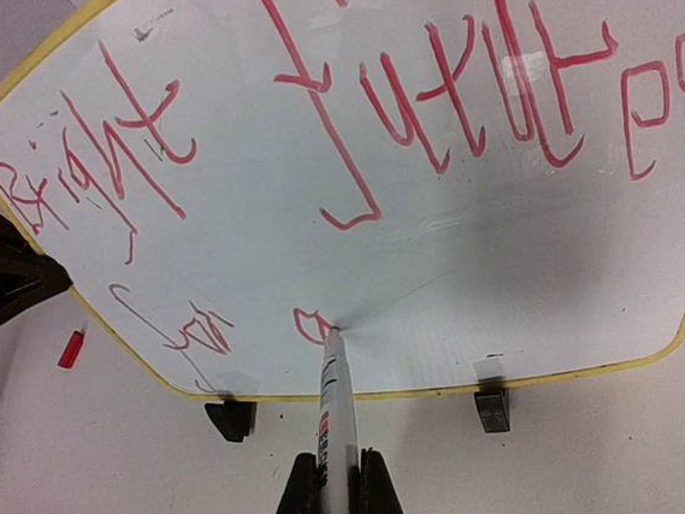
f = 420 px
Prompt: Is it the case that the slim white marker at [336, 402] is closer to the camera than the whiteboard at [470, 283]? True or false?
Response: True

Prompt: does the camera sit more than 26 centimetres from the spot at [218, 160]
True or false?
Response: False

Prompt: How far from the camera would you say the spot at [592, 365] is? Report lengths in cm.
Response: Its depth is about 16.7 centimetres.

